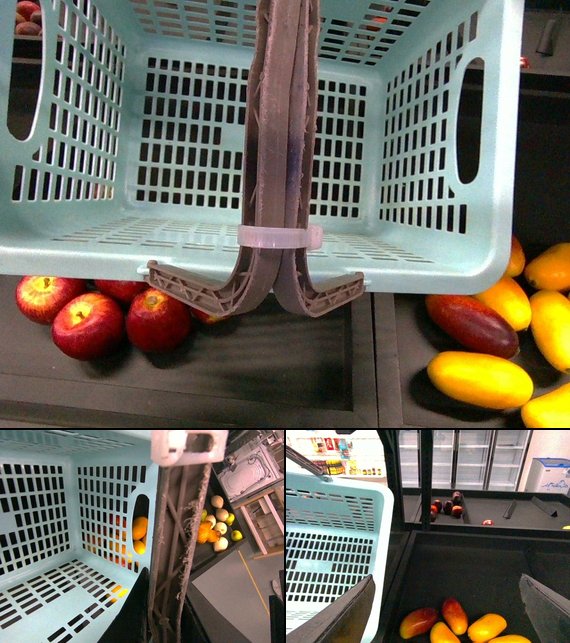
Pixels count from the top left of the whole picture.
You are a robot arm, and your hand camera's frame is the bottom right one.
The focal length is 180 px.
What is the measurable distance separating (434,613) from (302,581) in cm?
35.5

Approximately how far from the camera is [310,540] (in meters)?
0.453

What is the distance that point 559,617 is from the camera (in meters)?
0.073

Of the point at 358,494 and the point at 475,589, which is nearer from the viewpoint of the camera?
the point at 358,494

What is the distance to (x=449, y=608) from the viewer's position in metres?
0.529

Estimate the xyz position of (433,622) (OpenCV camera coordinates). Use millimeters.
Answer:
(15, 240, 501)

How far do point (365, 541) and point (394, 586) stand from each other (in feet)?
0.508

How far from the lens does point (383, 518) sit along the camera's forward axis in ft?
0.982

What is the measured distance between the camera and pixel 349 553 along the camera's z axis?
0.458 meters

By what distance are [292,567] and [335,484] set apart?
0.263 meters

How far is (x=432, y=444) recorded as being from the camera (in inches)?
26.35

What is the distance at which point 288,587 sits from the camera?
0.410 metres

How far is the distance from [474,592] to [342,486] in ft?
1.801

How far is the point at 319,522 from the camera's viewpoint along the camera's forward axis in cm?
44.3

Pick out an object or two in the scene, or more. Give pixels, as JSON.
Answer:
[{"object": "blue chest freezer", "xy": [552, 474]}, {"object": "dark bin", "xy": [472, 563]}]

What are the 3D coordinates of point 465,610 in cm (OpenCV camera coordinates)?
(12.2, 23.6, 57.5)

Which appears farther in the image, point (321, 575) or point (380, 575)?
point (321, 575)

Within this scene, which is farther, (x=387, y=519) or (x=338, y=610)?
(x=387, y=519)
